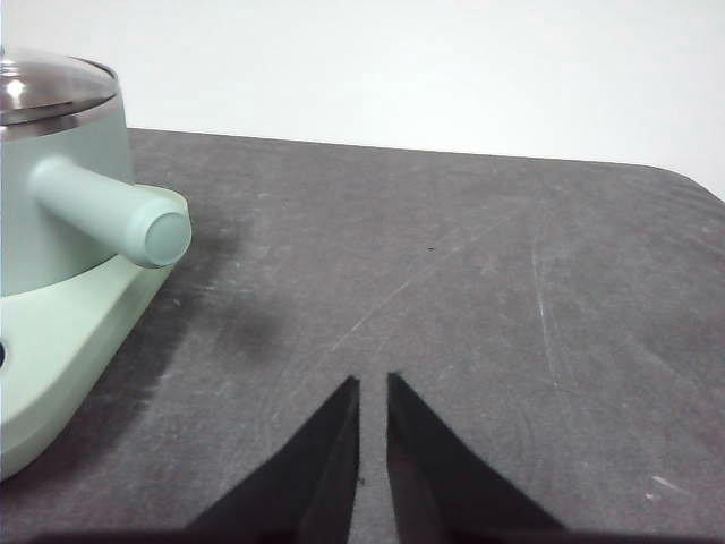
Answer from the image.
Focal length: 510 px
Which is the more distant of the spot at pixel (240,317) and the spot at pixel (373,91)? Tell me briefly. The spot at pixel (373,91) sits farther back.
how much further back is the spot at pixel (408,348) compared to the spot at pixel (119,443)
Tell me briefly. Close to 8.1 centimetres.
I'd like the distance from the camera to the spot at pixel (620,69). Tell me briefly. It's about 64.1 centimetres away.
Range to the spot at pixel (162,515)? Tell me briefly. Depth: 22.7 centimetres.
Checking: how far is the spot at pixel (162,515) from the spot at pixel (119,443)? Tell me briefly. Straight line: 5.1 centimetres.
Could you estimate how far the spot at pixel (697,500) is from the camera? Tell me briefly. Roughly 25.2 centimetres.
